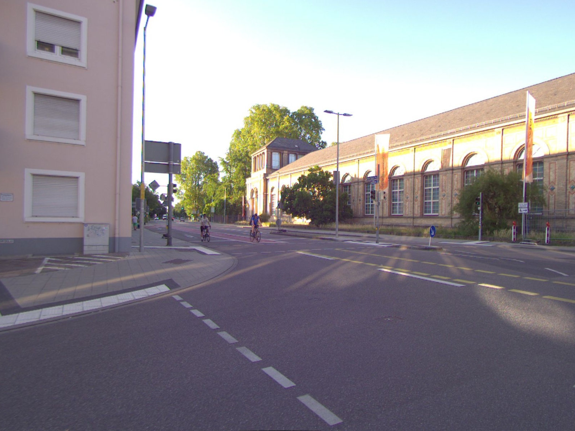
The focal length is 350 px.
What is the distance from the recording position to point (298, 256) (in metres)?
13.6

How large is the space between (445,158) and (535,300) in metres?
32.7

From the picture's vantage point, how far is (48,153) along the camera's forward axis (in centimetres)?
1205

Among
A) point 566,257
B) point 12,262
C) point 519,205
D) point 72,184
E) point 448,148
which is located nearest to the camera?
point 12,262

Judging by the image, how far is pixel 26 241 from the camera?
11.7 meters

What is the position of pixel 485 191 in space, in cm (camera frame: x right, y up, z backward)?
(1575, 185, -2837)

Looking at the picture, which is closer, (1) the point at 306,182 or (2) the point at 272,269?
(2) the point at 272,269

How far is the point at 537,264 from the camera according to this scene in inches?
458

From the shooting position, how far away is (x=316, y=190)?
51045 mm

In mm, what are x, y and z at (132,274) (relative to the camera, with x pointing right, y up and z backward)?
(-3887, -1420, -8789)

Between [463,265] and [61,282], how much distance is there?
1106 cm

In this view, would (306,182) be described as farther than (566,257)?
Yes

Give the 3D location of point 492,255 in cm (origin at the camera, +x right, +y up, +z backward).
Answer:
(802, -151, -1395)

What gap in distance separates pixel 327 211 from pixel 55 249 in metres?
36.8

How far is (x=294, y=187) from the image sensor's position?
2004 inches

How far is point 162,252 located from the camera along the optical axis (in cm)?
1312

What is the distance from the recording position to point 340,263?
11.5m

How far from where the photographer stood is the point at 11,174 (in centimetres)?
1154

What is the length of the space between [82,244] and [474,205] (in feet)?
91.8

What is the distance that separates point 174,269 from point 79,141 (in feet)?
21.0

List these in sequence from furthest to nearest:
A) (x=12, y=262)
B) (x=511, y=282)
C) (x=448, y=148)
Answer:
(x=448, y=148)
(x=12, y=262)
(x=511, y=282)

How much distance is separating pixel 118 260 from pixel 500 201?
26.4 meters
